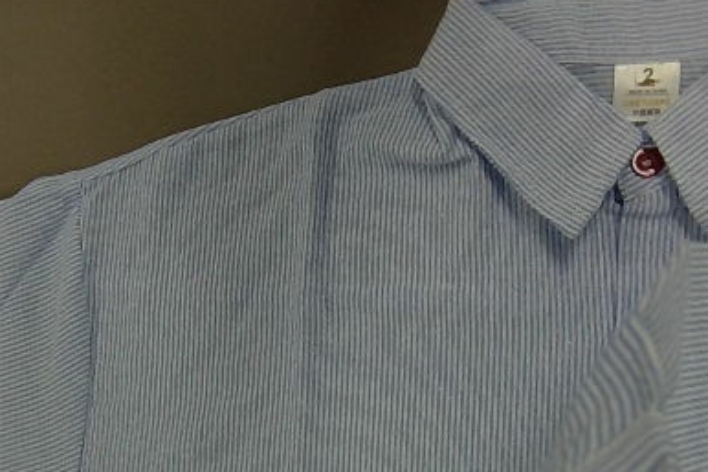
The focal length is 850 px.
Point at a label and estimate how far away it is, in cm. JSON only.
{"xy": [642, 85], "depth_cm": 35.6}
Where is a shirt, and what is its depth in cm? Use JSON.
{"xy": [199, 412], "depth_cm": 39.6}
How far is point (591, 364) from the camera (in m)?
0.35
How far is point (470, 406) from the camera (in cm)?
36.4
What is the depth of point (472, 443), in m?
0.36
